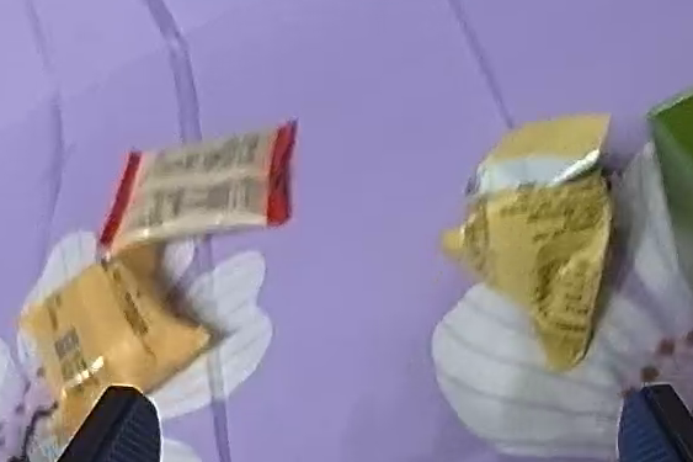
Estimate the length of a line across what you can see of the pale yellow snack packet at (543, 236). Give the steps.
True span ~ 4.6 cm
Endpoints: (462, 221), (608, 248)
Apparent span = sqrt((608 - 462)**2 + (248 - 221)**2) = 148 px
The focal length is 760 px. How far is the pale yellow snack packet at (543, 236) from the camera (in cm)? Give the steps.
Distance from the camera = focal length * true span / apparent span = 760 * 4.6 / 148 = 23.6 cm
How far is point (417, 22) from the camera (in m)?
0.40
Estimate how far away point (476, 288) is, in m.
0.28
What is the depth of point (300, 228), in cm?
33.8
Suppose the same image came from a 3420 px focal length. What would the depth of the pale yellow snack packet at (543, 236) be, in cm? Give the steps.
Distance from the camera = focal length * true span / apparent span = 3420 * 4.6 / 148 = 106.3 cm
